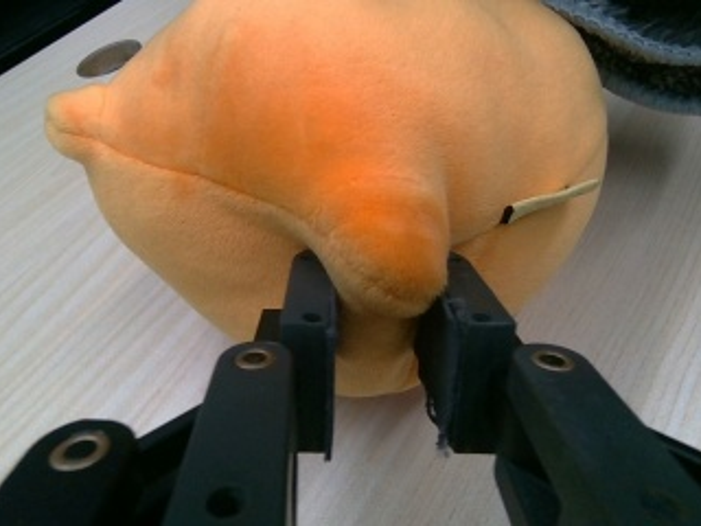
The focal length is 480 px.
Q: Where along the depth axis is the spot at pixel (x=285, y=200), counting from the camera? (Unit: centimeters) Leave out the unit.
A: 9.2
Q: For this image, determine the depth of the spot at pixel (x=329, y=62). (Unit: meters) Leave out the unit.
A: 0.096
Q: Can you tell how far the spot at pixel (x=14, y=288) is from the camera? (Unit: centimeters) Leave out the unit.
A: 20.7
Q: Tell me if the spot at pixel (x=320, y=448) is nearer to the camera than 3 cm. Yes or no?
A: No.
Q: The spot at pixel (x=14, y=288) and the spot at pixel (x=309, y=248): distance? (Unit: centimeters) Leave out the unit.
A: 18.1
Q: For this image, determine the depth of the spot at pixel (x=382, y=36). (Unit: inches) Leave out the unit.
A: 3.9
